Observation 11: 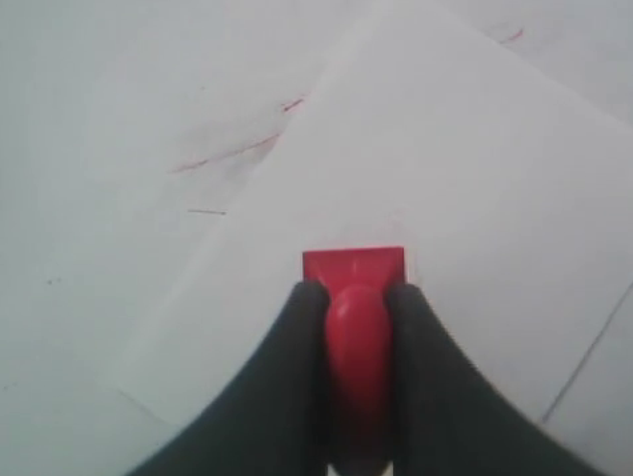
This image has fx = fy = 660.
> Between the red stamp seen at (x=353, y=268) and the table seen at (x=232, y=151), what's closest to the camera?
The red stamp
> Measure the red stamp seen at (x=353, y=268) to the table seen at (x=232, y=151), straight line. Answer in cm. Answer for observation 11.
9.1 cm
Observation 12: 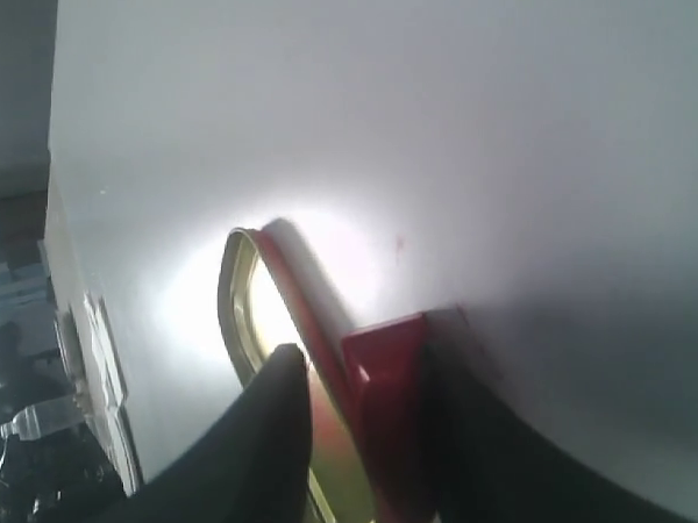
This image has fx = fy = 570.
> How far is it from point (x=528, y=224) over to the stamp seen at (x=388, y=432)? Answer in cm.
4.4 cm
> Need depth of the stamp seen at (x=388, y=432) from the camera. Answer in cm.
10.5 cm
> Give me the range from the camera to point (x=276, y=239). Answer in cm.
17.0 cm
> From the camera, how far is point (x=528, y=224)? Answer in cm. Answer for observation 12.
9.3 cm
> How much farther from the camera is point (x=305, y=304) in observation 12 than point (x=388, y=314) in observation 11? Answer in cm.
5.4 cm
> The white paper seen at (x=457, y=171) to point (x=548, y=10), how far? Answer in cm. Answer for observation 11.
5.6 cm
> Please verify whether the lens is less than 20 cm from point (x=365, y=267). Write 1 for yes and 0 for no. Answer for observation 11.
1
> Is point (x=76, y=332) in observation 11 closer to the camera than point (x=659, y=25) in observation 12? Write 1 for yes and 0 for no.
0
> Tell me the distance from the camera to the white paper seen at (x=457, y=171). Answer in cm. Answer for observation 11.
18.8 cm
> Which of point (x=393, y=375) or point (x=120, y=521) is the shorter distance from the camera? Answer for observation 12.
Point (x=120, y=521)
